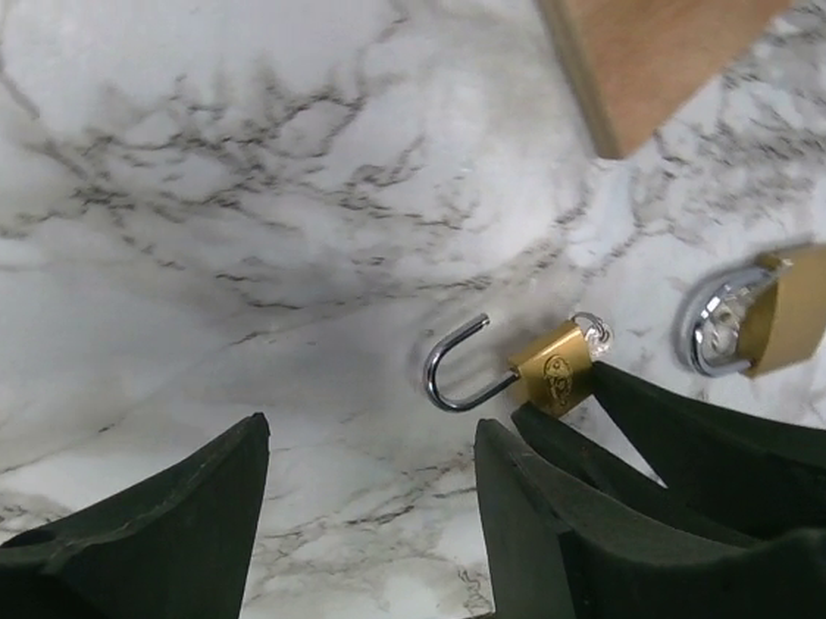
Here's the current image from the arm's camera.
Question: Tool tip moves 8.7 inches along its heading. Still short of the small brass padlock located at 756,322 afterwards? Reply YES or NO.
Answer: NO

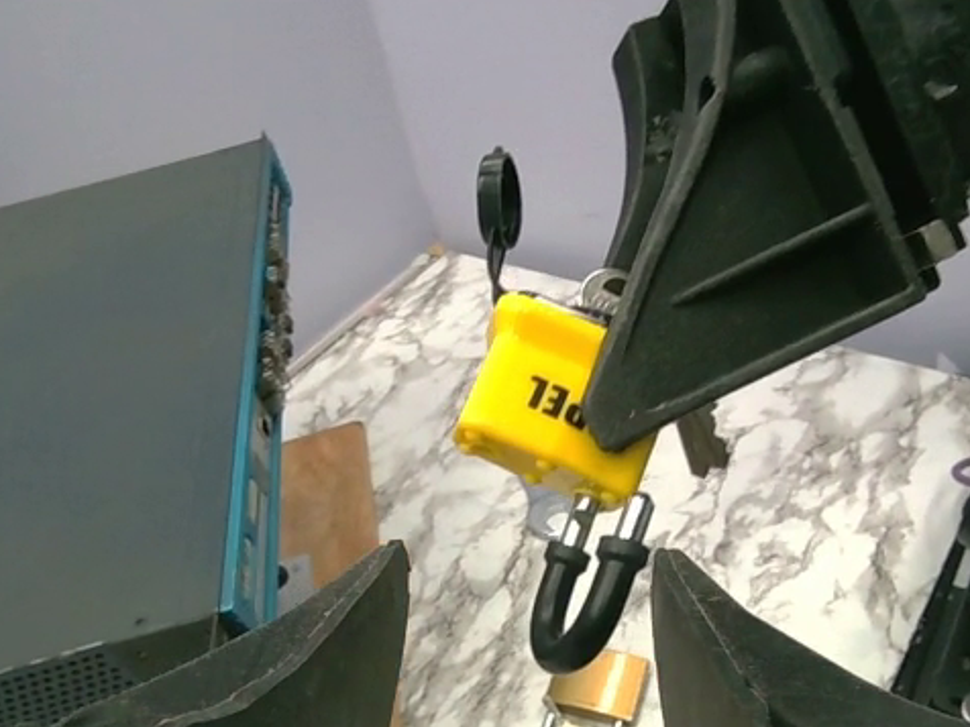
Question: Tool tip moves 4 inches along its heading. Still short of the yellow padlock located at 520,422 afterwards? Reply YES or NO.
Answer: NO

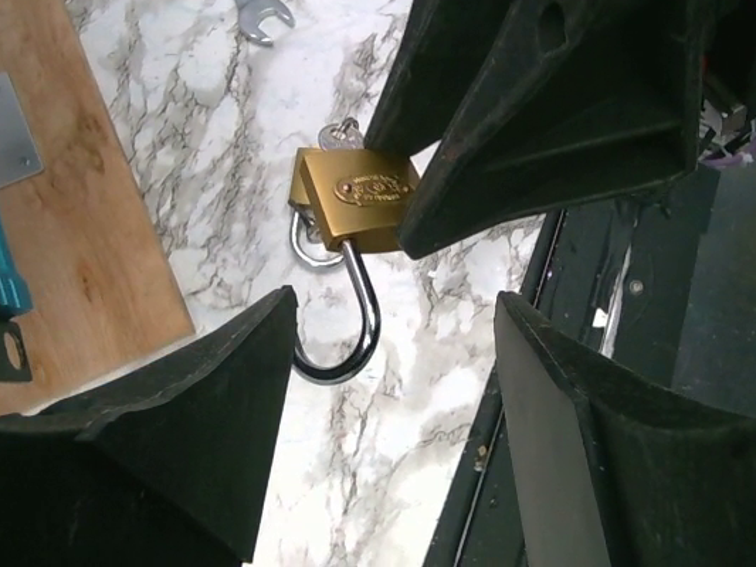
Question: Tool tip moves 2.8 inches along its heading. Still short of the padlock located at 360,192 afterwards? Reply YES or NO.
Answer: NO

